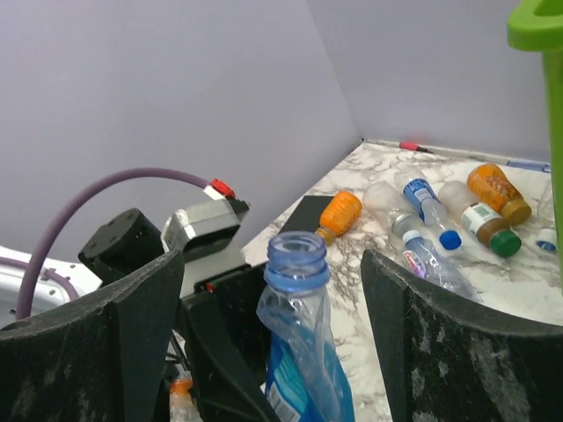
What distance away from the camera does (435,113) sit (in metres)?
0.78

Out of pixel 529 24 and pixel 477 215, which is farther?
pixel 477 215

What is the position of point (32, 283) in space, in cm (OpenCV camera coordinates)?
(-25.7, 7.1, 34.7)

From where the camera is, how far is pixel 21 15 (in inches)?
22.25

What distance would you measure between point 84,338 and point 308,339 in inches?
4.72

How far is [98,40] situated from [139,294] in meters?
0.70

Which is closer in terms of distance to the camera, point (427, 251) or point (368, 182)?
point (427, 251)

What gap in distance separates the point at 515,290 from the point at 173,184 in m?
0.68

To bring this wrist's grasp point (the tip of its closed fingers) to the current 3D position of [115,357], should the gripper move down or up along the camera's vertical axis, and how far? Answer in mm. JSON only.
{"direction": "down", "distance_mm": 19}

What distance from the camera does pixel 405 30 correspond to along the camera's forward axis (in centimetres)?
69.6

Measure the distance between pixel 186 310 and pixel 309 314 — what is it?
8.8 cm

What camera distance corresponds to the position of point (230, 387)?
227 millimetres

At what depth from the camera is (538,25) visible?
0.817 ft

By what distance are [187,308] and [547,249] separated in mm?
542

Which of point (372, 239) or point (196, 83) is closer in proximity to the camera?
point (372, 239)

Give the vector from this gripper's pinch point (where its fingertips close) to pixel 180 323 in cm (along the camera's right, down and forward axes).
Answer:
(-6.4, 5.5, 8.3)

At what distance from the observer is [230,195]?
24.6 cm

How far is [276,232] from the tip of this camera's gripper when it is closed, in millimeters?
707

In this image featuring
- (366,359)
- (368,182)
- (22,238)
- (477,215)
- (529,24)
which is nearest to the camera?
(529,24)

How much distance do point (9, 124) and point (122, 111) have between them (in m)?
0.19

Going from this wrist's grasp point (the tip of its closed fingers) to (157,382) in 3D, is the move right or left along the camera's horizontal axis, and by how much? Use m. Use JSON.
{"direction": "left", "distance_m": 0.038}

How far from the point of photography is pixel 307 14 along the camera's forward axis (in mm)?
848

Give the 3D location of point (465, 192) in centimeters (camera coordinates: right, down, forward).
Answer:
(32.5, -3.8, 61.2)

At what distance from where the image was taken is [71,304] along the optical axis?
0.09m

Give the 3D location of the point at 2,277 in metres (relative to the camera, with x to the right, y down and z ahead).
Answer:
(-0.291, 0.066, 0.351)

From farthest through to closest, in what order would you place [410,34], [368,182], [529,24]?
[368,182] → [410,34] → [529,24]

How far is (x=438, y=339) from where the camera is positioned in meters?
0.07
